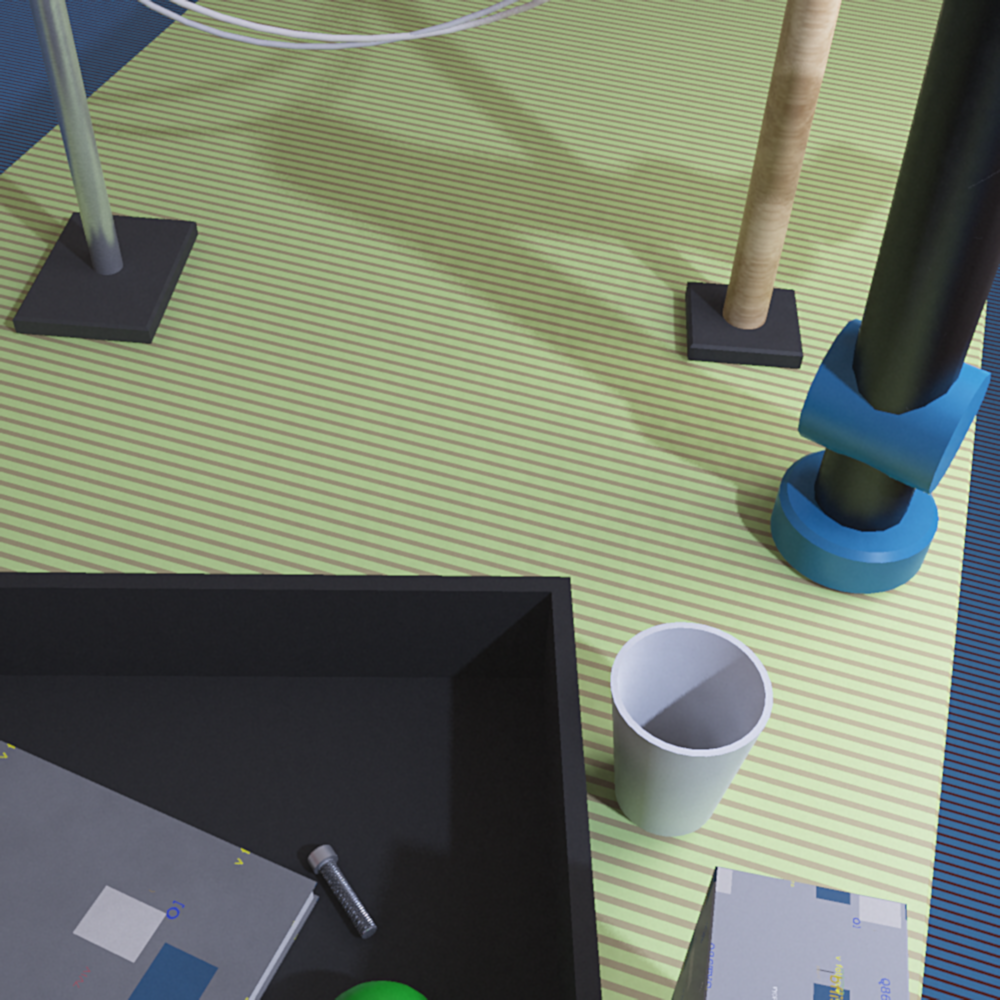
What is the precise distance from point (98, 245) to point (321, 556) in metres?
0.300

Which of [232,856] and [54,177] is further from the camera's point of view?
[54,177]

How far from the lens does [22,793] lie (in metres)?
0.591

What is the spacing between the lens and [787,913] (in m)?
0.404

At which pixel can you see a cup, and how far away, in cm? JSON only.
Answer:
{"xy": [687, 710], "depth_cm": 61.7}

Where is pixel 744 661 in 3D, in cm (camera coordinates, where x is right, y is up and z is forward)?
(11.2, -7.4, 57.7)

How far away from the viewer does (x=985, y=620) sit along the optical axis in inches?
60.09

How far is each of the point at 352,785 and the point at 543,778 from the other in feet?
0.310

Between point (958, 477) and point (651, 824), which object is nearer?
point (651, 824)

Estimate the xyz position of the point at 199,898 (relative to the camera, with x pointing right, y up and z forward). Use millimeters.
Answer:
(-134, -177, 558)

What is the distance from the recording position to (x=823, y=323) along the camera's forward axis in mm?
889

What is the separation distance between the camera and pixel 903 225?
55.5 centimetres

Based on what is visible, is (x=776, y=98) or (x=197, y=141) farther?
(x=197, y=141)

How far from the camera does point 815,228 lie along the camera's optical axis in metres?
0.971

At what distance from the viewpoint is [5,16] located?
8.246 ft

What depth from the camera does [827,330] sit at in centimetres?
88.4

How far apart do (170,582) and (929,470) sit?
38.3 centimetres

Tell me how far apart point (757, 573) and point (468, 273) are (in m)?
0.330
